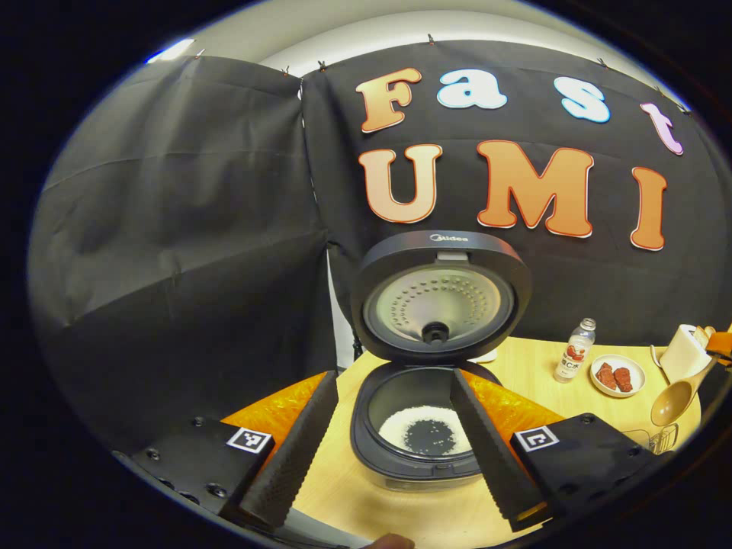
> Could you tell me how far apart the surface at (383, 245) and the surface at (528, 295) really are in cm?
18.9 centimeters
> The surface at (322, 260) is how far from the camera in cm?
116.7 centimeters
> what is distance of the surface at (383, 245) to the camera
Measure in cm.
26.8 centimeters
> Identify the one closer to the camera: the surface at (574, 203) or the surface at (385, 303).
the surface at (385, 303)
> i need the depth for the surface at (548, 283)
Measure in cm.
61.6 centimeters
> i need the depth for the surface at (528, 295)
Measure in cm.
24.7 centimeters
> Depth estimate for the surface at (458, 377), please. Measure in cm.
12.6 centimeters
